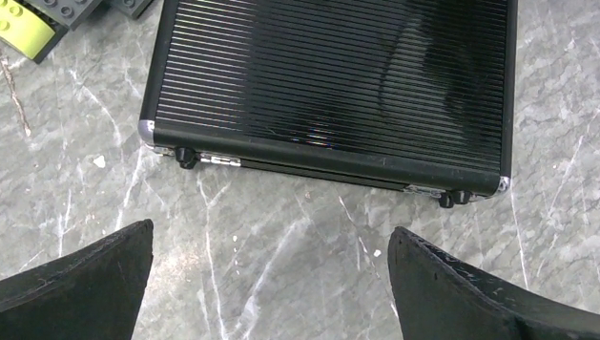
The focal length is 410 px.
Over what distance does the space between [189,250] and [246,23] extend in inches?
7.64

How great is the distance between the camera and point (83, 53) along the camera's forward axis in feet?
1.221

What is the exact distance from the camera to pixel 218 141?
1.010ft

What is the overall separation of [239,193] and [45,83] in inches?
7.92

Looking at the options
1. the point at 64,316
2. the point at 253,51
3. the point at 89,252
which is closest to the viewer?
the point at 64,316

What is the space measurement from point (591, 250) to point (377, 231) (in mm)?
214

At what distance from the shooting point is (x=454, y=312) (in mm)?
92

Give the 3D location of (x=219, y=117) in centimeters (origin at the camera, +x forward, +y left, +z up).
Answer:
(31.1, 6.1, 3.9)

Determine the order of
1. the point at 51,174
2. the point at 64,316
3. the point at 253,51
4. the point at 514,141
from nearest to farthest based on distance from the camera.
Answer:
the point at 64,316
the point at 253,51
the point at 51,174
the point at 514,141

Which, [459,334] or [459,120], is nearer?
[459,334]

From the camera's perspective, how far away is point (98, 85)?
14.50 inches

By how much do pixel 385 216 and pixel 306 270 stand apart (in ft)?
0.290

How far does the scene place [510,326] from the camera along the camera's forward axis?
69mm

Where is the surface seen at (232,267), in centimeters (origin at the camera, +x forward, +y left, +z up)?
(35.2, 5.9, -8.5)

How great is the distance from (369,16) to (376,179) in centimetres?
13.4

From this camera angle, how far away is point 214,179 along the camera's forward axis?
1.199ft

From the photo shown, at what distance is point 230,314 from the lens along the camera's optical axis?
344mm

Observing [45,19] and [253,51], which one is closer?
[253,51]

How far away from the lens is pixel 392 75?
337 millimetres

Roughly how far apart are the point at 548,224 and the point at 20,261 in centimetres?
47.7

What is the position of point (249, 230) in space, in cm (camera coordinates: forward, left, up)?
(36.1, 4.5, -5.3)

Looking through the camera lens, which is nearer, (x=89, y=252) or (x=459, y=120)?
(x=89, y=252)

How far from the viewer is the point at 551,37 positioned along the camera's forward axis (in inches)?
17.44
